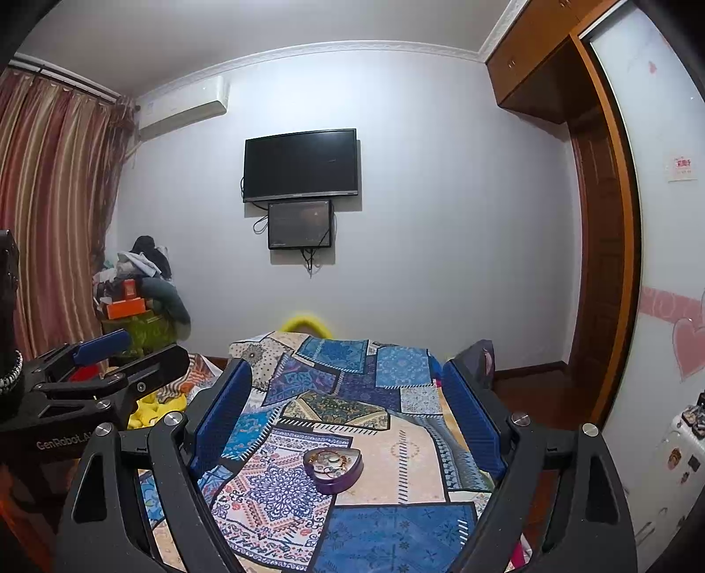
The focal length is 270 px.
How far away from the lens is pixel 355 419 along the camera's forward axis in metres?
0.550

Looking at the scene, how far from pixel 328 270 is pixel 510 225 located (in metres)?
1.259

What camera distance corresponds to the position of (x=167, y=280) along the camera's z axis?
1.681m

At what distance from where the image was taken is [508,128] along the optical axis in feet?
4.718

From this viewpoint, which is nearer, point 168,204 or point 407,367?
point 407,367

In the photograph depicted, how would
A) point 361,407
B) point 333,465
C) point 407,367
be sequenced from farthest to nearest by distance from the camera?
point 407,367
point 361,407
point 333,465

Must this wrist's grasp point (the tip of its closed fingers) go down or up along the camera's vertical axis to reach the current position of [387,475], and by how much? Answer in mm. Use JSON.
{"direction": "down", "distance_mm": 264}

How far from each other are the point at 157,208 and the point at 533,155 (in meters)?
2.871

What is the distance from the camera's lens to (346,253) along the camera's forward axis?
1655 mm

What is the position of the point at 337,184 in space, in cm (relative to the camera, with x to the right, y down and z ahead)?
(-3.5, -63.4, 152.7)

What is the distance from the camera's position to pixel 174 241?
67.38 inches

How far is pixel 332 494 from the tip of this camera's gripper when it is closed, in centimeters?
34.5

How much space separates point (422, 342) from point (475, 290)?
1.618ft

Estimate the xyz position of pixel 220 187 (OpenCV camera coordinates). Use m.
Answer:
(-0.840, -0.714, 1.638)

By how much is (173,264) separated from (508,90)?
8.851ft

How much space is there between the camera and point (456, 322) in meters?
1.681

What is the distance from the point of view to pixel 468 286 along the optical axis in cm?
163.8

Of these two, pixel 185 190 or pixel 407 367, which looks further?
pixel 185 190

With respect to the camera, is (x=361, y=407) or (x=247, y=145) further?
(x=247, y=145)

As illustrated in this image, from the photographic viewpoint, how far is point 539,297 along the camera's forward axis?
1.614m

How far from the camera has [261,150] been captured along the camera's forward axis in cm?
151.5

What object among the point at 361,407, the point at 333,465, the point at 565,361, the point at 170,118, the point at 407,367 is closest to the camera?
the point at 333,465

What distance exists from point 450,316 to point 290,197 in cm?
125.9

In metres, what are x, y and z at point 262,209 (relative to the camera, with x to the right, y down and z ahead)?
(-0.516, -0.528, 1.646)

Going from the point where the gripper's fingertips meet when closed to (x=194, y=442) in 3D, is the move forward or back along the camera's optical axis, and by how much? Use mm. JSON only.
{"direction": "back", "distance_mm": 57}

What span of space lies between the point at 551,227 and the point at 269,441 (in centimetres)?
211.7

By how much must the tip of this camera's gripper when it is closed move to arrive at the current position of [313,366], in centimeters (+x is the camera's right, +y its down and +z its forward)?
(-10.6, 22.8, 80.4)
